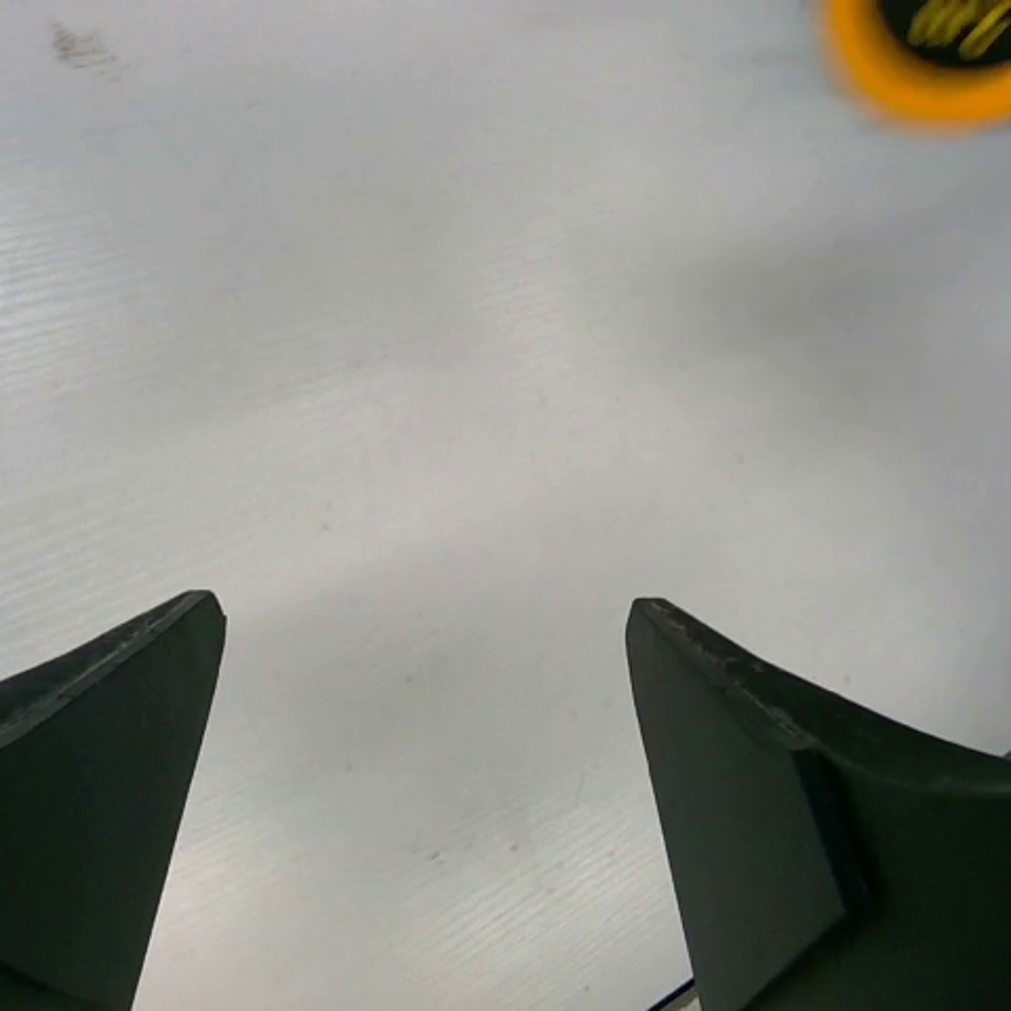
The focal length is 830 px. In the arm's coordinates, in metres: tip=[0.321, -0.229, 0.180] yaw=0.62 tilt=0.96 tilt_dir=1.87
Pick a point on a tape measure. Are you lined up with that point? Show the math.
Tape measure: pixel (942, 64)
Spot straight below the gripper: (255, 566)
Gap right in the image ≈ 0.307 m
Gap up in the image ≈ 0.233 m
Image right, in the arm's axes = (cos(yaw), sin(yaw)) = (cos(0.62), sin(0.62)) = (0.814, 0.581)
Image up, in the arm's axes = (-sin(yaw), cos(yaw)) = (-0.581, 0.814)
Move = gap right × image right + gap up × image up = 0.307 × (0.814, 0.581) + 0.233 × (-0.581, 0.814) = (0.115, 0.368) m
Goal = tip + move = (0.321, -0.229) + (0.115, 0.368) = (0.436, 0.139) m
Length of the move = √(0.115² + 0.368²) = 0.386 m
Lined up (within 0.02 m)? 0.386 ≥ 0.02, so no
